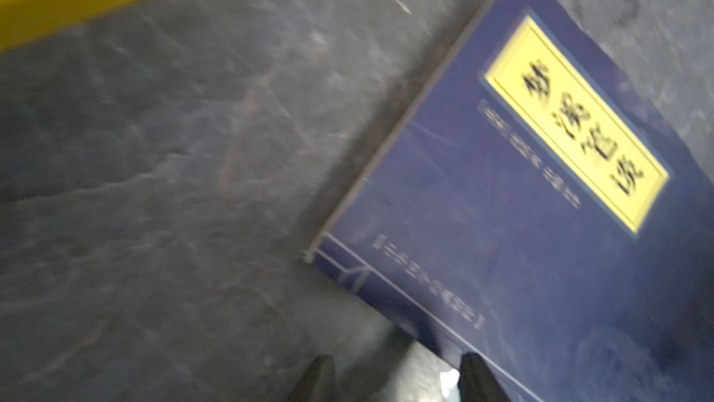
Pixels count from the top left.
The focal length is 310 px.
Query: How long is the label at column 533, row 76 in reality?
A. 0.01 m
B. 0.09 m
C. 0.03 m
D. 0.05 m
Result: B.
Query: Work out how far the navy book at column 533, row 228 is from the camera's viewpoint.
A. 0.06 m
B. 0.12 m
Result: B.
